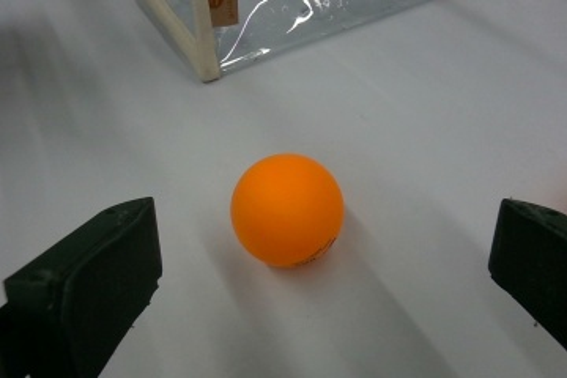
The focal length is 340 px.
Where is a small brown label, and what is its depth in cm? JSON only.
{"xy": [227, 19], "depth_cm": 18.6}
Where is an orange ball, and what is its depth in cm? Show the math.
Location: (287, 207)
Endpoints: (230, 211), (342, 211)
Span in pixels = 342 - 230 = 112 px
True span ≈ 3.8 cm
Distance = focal length · true span / span in pixels = 340 · 3.8 / 112 = 11.5 cm
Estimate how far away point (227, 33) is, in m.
0.223
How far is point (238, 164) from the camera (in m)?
0.162
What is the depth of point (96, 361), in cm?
5.9
